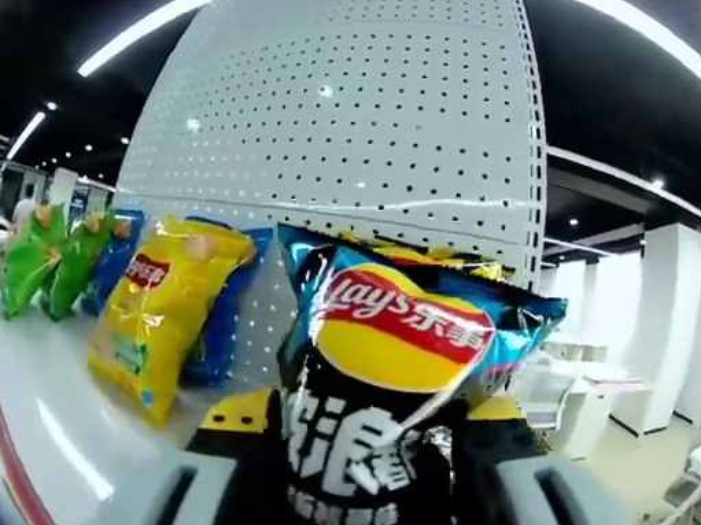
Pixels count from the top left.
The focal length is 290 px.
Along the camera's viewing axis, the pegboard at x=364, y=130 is 11.7 in out.
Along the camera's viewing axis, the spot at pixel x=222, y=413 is 3.2 in out.
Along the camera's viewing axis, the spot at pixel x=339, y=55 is 12.4 in out.
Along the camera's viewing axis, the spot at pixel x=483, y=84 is 10.4 in out.
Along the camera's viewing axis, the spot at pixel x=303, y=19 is 13.4 in out.
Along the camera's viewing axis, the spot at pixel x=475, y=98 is 10.5 in out.
